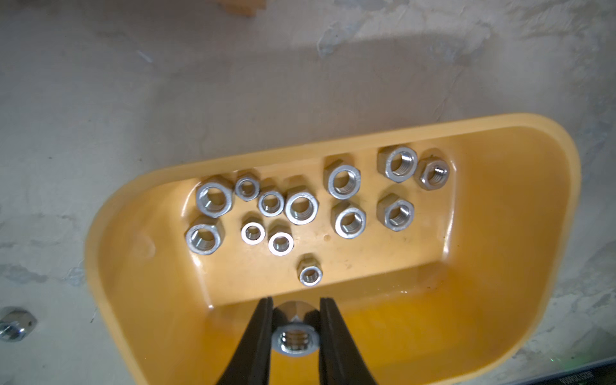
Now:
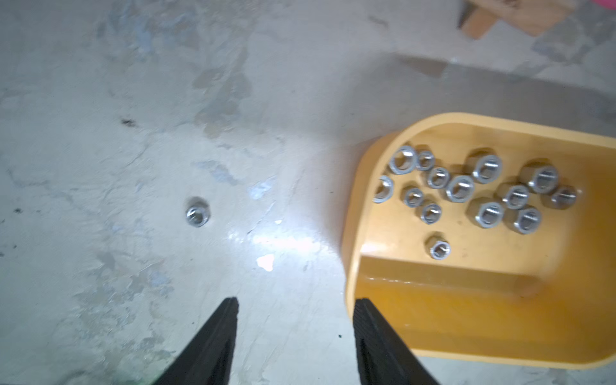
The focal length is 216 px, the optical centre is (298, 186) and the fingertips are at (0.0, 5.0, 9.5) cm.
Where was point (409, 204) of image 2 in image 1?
[251, 241]
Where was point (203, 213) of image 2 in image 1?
[16, 325]
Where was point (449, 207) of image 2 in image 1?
[304, 227]
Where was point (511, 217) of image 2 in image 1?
[380, 215]
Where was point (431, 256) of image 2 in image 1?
[303, 284]
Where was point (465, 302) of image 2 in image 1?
[363, 315]
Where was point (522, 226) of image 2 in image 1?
[392, 224]
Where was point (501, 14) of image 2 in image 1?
out of view
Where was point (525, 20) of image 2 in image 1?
out of view
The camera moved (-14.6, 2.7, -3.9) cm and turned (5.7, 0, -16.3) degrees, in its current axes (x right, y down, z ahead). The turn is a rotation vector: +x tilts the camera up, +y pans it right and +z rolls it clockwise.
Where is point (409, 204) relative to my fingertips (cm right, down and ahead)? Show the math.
In image 1: (251, 241)
Lens distortion: small
Corrected for the turn = (251, 241) rotated by (-5.7, 0, 16.3) degrees = (233, 248)
Disparity in x = 233 - 409 = -176 px
Pixels from centre = 233 - 298 = -65 px
Depth = (focal length · move right - pixels from centre · move ahead) / disparity = (216 · (-14.6) - (-65) · (-3.9)) / (-176) = (-3153.6 - 253.5) / (-176) = -3407.1 / (-176) = 19.4 cm
Right of the camera = (x - centre x) · depth / focal length = (409 - 298) · 19.4 / 216 = 10.0 cm
Down from the camera = (y - centre y) · depth / focal length = (204 - 186) · 19.4 / 216 = 1.6 cm
Offset = (right, down, depth) - fingertips = (10.0, 1.6, 19.4) - (0.0, 5.0, 9.5) = (10.0, -3.4, 9.9) cm
Between the fingers? no
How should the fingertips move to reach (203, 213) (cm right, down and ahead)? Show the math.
In image 1: (16, 325)
Lens distortion: small
Corrected for the turn = (16, 325) rotated by (-5.7, 0, 16.3) degrees = (-31, 265)
Disparity in x = -31 - 203 = -234 px
Pixels from centre = -31 - 298 = -329 px
Depth = (focal length · move right - pixels from centre · move ahead) / disparity = (216 · (-14.6) - (-329) · (-3.9)) / (-234) = (-3153.6 - 1283.1) / (-234) = -4436.7 / (-234) = 19.0 cm
Right of the camera ≈ -8.3 cm
Down from the camera ≈ 2.2 cm
Offset = (right, down, depth) - fingertips = (-8.3, 2.2, 19.0) - (0.0, 5.0, 9.5) = (-8.3, -2.8, 9.5) cm
Between the fingers? no
